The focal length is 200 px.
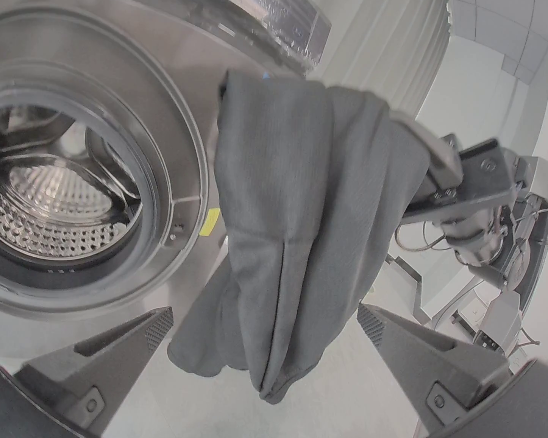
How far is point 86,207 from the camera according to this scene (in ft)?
1.263

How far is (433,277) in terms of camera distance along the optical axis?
1.680m

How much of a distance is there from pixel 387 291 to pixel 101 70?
198.0 cm

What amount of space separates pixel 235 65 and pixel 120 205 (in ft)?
1.663

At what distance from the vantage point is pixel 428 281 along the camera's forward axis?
5.726ft

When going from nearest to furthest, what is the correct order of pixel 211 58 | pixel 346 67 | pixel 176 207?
pixel 211 58 < pixel 176 207 < pixel 346 67

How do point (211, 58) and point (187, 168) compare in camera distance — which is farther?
point (187, 168)

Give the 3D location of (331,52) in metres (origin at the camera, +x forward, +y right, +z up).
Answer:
(0.671, 0.262, 0.721)

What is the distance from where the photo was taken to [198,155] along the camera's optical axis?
0.225m

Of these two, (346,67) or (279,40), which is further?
(346,67)

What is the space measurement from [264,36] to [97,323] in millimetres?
554

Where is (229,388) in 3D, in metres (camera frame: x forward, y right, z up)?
(0.475, -0.125, -0.514)

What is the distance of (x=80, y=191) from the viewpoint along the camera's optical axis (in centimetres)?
36.0

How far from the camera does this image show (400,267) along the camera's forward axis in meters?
2.259

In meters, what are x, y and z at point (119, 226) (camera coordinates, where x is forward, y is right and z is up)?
(0.472, -0.447, -0.025)

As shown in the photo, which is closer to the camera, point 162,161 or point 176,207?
point 162,161

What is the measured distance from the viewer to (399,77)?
3.739 ft

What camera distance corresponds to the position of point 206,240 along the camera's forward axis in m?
0.329

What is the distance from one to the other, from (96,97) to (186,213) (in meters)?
0.191

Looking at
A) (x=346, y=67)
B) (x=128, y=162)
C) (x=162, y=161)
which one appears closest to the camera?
(x=128, y=162)

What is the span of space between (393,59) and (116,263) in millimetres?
1697

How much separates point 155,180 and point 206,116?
0.100 m

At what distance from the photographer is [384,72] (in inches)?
38.84
